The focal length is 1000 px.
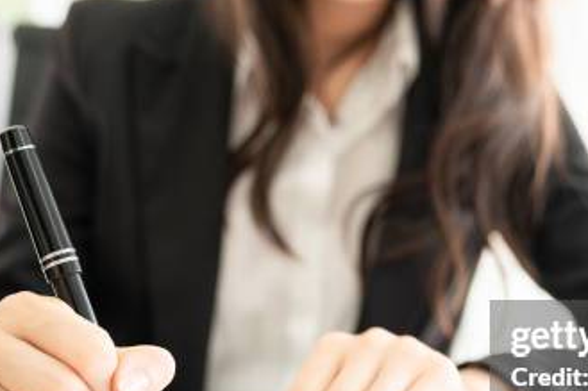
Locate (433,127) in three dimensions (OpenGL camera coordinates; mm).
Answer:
(144, 70, -1024)

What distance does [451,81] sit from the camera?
3.43 feet

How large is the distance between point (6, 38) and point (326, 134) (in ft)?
2.10

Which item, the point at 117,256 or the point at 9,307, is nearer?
the point at 9,307

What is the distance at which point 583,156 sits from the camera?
102 centimetres

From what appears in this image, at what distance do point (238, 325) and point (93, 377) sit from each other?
0.52 metres

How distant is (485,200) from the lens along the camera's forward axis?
997 millimetres

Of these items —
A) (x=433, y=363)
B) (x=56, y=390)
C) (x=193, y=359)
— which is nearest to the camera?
(x=56, y=390)

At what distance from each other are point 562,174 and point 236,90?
1.14 feet

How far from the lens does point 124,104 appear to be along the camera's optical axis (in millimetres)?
1010

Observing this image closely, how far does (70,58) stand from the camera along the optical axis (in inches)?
41.2

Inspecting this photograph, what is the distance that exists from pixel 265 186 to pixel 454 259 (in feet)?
0.66

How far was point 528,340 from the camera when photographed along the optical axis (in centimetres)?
72

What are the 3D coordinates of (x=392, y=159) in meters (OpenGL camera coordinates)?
(0.10, 0.04, -1.05)

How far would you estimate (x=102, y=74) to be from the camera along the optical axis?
1030 mm

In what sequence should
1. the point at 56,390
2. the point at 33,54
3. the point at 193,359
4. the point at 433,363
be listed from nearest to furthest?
the point at 56,390, the point at 433,363, the point at 193,359, the point at 33,54

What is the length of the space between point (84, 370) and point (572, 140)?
0.69 meters

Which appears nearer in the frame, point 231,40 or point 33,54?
point 231,40

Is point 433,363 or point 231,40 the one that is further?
point 231,40

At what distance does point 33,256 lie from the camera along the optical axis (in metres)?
0.86

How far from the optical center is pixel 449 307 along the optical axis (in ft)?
3.19

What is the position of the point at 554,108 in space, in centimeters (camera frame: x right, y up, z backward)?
(28, 9, -104)

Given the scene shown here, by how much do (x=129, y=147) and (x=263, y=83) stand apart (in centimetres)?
15
